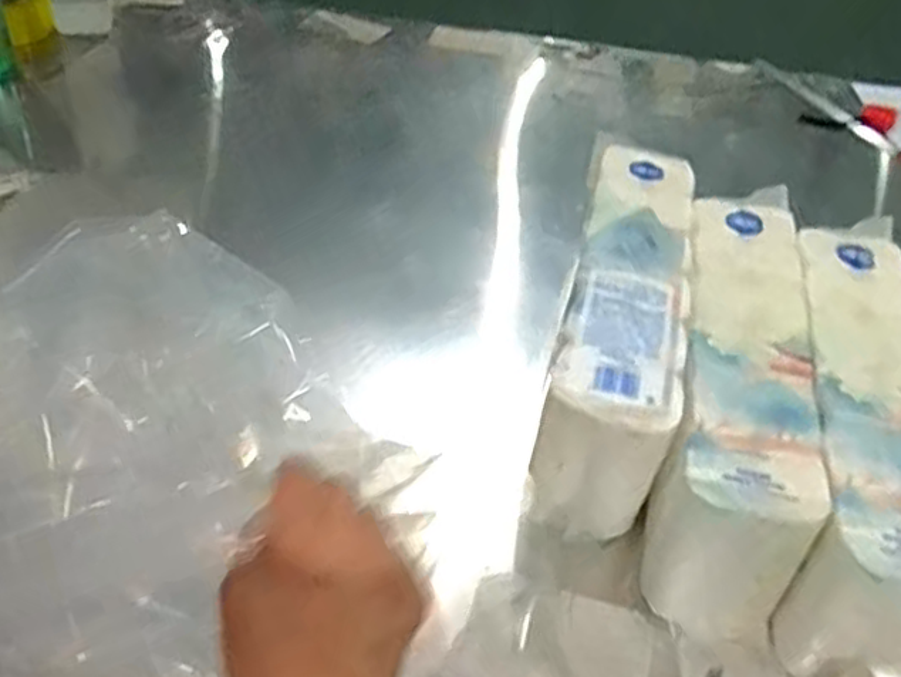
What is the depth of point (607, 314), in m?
0.731
